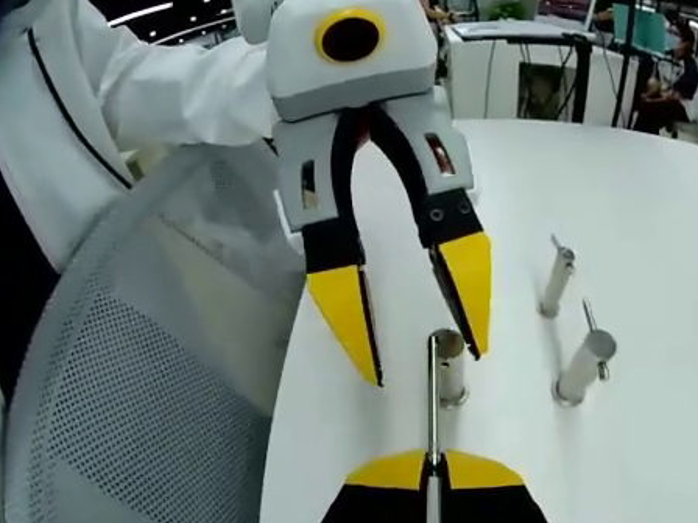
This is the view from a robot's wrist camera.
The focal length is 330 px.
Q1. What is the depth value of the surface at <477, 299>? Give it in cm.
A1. 11.7 centimeters

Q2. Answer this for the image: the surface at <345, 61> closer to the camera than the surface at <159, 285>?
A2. yes

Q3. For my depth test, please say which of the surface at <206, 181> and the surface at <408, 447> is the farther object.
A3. the surface at <206, 181>

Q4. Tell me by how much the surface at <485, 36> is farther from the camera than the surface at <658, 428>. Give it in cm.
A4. 33.8 centimeters

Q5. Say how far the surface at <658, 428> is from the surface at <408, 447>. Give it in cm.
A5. 17.7 centimeters

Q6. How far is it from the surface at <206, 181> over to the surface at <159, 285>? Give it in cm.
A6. 11.2 centimeters

